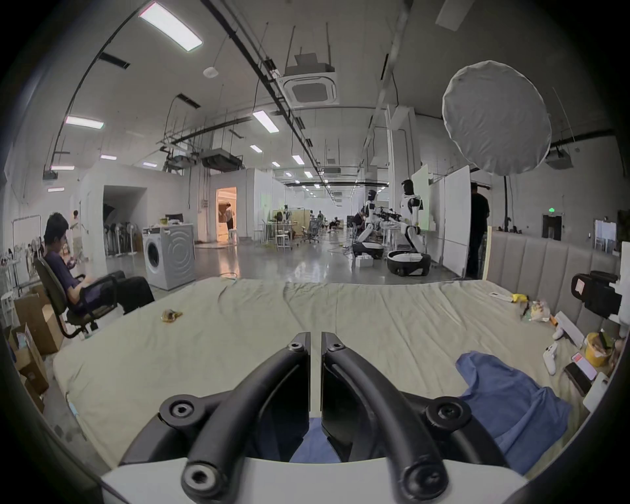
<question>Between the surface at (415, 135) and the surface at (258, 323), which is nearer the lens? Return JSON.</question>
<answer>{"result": "surface at (258, 323)"}</answer>
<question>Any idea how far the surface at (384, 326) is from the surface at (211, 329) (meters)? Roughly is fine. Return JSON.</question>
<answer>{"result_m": 0.61}</answer>
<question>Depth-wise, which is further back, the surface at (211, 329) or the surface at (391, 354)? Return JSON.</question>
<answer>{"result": "surface at (211, 329)"}</answer>
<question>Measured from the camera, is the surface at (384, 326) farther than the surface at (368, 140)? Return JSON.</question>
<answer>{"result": false}</answer>
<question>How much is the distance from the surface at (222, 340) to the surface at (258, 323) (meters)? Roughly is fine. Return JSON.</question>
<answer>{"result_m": 0.16}</answer>
